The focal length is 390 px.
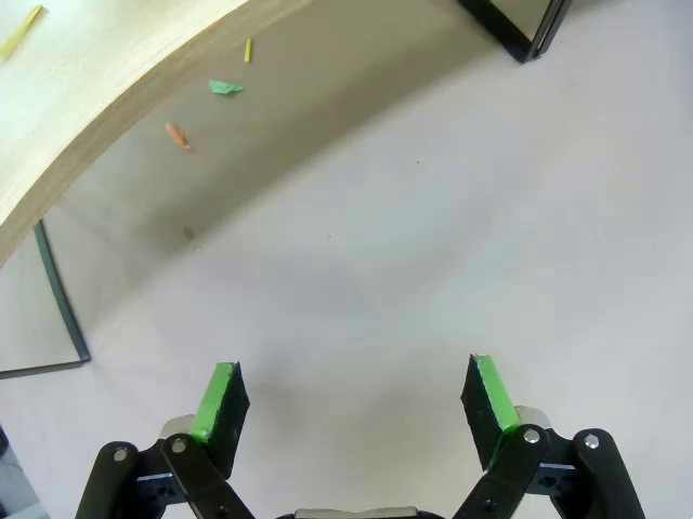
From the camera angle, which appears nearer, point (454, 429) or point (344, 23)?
point (454, 429)

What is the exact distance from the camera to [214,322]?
0.805ft

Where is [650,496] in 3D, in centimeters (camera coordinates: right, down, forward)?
(23.3, 17.9, 19.6)

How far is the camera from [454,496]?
21.8 cm

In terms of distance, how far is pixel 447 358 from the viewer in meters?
0.226

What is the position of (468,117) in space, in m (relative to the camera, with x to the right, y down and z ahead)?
(0.079, -0.097, 0.236)

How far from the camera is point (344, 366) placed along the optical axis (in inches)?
9.19

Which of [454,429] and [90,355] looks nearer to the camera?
[454,429]

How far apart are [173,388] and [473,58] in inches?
12.24

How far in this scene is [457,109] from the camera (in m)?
0.237

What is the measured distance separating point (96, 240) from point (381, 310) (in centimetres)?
22.3

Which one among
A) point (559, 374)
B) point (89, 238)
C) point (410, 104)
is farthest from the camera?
point (89, 238)

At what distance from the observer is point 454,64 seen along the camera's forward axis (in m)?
0.240

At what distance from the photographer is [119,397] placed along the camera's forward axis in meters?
0.251

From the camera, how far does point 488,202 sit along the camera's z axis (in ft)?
0.756

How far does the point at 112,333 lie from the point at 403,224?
224 millimetres

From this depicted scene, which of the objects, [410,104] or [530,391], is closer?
[530,391]

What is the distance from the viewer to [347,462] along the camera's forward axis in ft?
0.749

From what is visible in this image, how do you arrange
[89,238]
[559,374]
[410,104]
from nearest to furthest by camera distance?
[559,374] < [410,104] < [89,238]

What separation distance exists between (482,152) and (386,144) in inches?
2.44

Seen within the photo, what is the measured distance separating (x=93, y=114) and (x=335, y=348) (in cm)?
18.4

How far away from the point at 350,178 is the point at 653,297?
0.736 ft

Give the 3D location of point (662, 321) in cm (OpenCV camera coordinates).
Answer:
(21.9, 3.9, 20.9)
